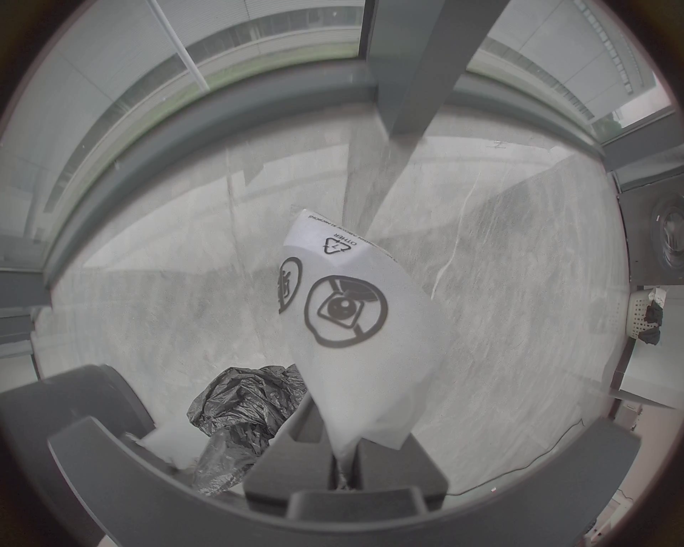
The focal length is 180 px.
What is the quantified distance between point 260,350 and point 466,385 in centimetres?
37.1

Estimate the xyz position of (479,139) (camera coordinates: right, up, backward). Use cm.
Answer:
(29.6, 28.9, -27.9)

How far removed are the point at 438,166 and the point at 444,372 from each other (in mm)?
362

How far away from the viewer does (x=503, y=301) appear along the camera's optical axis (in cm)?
28.0

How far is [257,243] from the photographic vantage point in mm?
269

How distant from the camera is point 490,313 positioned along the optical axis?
27.9 cm

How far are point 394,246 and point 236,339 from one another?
0.947 feet

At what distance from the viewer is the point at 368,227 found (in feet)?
0.90

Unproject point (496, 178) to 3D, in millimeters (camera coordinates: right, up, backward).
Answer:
(318, 197, -281)

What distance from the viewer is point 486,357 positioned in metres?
0.28

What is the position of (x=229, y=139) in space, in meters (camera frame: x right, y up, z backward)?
(-0.208, 0.253, -0.265)

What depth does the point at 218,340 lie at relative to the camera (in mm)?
261

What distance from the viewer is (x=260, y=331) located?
0.26 meters

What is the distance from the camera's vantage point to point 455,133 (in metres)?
0.28

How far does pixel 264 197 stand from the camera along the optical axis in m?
0.27

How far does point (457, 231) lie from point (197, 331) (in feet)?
1.56

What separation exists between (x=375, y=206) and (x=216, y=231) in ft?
0.86

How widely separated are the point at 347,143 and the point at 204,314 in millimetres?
376
